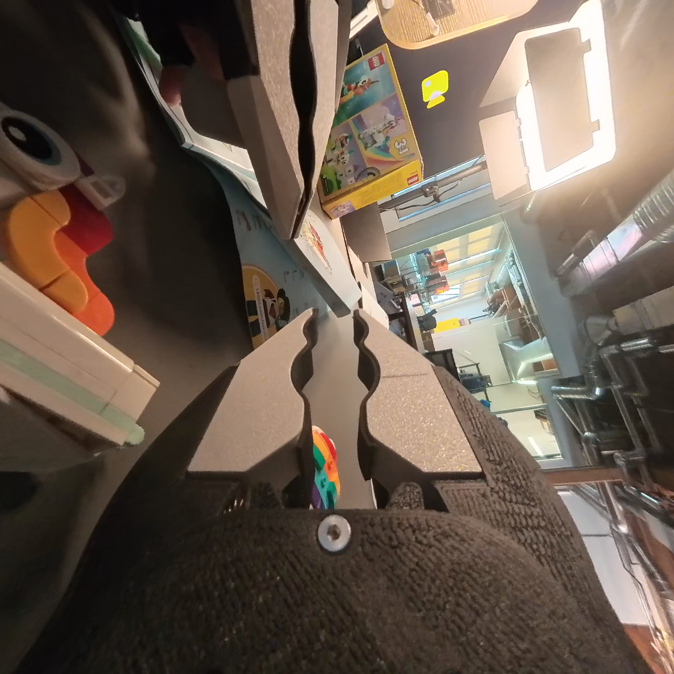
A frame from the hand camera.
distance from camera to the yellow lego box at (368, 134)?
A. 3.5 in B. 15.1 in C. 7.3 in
B.
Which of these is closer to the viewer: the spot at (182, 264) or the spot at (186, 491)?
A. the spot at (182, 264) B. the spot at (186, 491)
B.
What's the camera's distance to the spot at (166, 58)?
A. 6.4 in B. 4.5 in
B.
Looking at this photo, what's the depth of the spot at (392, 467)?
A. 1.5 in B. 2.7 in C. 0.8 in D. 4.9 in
B.
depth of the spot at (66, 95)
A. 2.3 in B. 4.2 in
B.
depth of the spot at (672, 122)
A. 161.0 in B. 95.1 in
B.
